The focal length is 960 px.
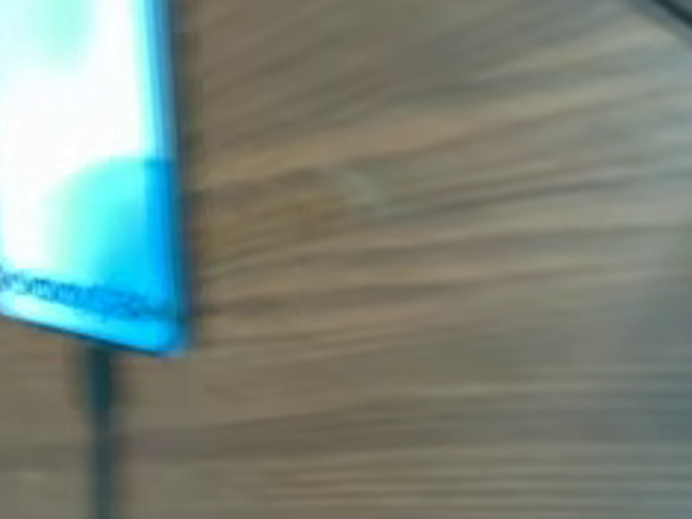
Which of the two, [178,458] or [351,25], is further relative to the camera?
[178,458]

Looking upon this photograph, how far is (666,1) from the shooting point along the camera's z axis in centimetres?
18.3

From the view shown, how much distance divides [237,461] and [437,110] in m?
0.12

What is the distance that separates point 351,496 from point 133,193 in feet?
0.33

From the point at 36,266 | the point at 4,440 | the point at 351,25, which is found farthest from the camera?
the point at 4,440

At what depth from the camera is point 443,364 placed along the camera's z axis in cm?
23.2

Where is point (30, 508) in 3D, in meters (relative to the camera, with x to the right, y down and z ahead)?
(-0.108, 0.086, 0.333)

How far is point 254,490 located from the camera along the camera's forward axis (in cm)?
27.6

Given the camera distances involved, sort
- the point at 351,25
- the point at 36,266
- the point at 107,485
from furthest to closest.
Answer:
1. the point at 107,485
2. the point at 36,266
3. the point at 351,25

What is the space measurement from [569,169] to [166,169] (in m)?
0.11

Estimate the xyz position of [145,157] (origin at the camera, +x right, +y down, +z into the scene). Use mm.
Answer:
(-51, -26, 249)

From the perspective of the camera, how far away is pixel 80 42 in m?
0.25

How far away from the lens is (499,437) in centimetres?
22.9

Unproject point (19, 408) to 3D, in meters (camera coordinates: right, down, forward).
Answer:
(-0.108, 0.050, 0.321)

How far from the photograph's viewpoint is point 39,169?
0.891 feet

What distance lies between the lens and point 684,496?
209mm

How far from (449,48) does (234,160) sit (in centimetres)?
6.7

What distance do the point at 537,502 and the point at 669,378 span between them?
4.8cm

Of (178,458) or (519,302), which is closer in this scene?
(519,302)

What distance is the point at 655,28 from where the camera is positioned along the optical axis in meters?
0.19

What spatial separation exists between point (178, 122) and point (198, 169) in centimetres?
1.3

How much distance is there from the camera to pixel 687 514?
21.0 cm

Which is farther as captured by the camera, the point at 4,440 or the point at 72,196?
the point at 4,440
